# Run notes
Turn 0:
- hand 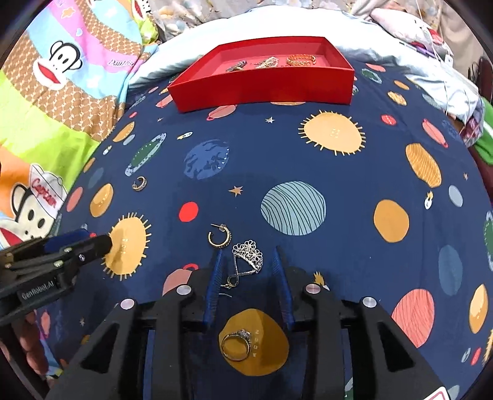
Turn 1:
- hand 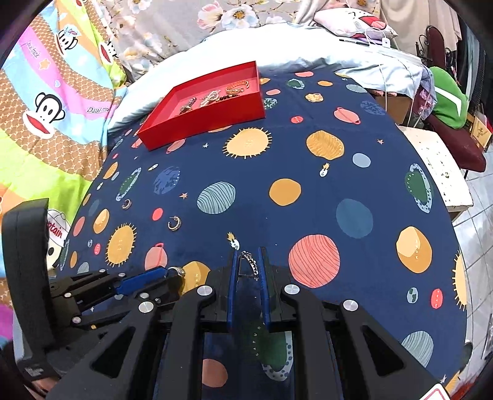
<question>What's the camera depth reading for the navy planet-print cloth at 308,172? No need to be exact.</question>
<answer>21 centimeters</answer>
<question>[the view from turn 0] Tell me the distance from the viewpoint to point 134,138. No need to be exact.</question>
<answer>25 centimeters</answer>
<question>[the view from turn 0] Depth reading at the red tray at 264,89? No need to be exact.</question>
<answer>20 centimeters</answer>
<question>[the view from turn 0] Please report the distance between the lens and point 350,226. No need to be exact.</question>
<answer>12 centimeters</answer>
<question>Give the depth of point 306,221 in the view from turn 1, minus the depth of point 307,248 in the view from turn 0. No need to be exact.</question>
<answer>5 centimeters</answer>
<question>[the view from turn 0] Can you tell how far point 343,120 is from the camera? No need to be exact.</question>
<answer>18 centimeters</answer>
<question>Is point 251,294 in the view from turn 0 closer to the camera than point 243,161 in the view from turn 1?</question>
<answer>yes</answer>
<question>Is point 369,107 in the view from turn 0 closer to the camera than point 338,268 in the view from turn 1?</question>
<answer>no</answer>
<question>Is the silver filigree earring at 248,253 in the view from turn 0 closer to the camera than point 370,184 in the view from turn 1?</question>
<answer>yes</answer>
